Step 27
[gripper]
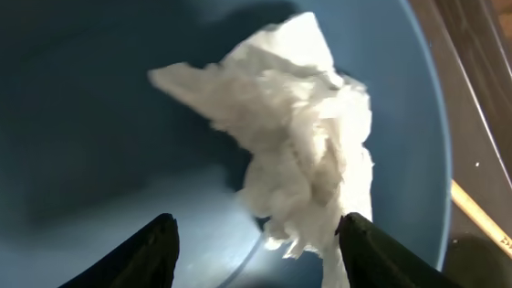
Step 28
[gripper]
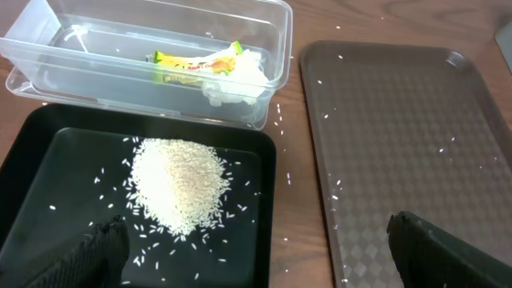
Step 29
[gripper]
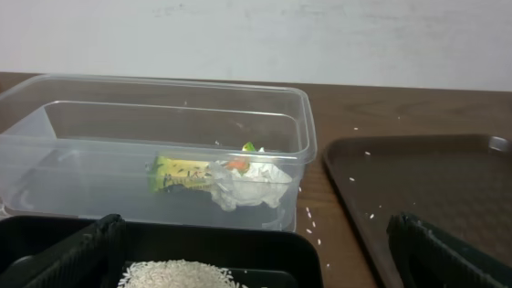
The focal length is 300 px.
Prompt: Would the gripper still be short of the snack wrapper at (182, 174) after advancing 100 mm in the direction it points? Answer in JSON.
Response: {"estimate": true}

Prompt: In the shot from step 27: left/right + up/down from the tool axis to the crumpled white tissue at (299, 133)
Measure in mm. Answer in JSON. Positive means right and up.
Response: {"right_mm": 15, "up_mm": 27}

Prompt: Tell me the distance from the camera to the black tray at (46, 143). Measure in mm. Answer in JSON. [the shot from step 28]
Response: {"estimate_mm": 336}

